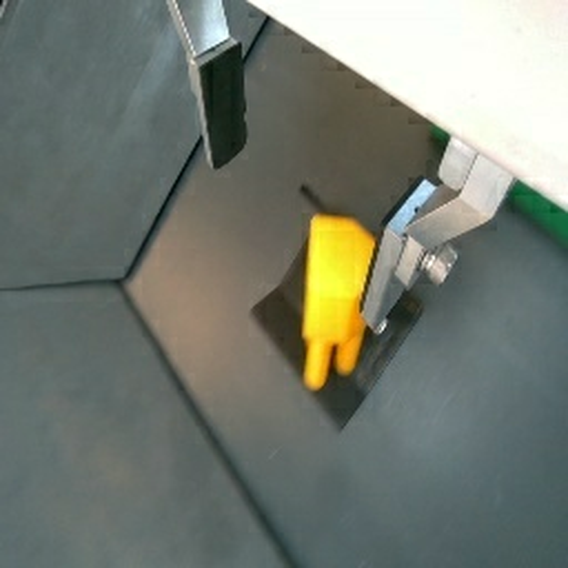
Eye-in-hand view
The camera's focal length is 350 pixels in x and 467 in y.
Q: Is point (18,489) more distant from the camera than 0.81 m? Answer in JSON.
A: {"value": false}
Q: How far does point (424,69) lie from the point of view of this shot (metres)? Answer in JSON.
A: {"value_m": 0.063}
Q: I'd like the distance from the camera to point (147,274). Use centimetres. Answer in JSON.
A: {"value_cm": 44.1}
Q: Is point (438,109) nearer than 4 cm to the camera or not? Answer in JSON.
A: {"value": false}
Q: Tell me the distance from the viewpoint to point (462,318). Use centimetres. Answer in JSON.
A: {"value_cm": 30.1}
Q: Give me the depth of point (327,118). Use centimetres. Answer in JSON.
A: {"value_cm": 36.2}
